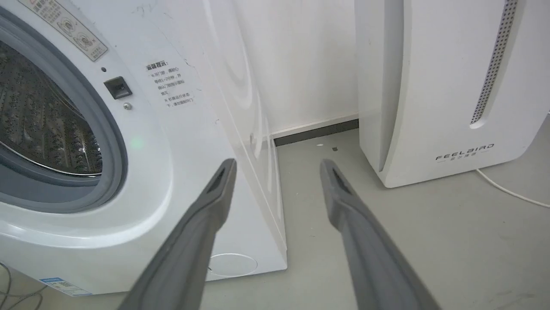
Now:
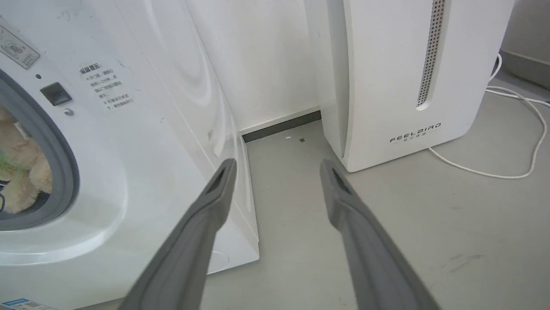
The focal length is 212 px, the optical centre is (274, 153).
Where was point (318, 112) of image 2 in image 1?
[355, 120]
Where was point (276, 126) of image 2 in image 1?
[309, 132]
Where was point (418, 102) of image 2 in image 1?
[472, 119]
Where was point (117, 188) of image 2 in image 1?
[162, 183]
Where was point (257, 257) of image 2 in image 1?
[285, 266]
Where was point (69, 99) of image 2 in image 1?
[130, 93]
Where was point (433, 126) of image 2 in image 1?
[485, 147]
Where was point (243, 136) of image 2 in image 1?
[274, 139]
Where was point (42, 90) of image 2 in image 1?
[105, 83]
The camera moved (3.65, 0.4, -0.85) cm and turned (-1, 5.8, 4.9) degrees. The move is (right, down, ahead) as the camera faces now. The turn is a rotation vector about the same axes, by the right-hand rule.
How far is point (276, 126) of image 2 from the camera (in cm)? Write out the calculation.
Same point in image 1: (309, 132)
Lens distortion: small
Without the rotation = (309, 132) rotated by (1, -5.8, -4.9) degrees = (285, 127)
Parallax in x = 285 - 276 = 9 px, too small to triangulate
Depth ≈ 90.2 cm
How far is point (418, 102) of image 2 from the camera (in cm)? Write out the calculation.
Same point in image 1: (472, 119)
Lens distortion: too large to triangulate
Depth ≈ 50.5 cm
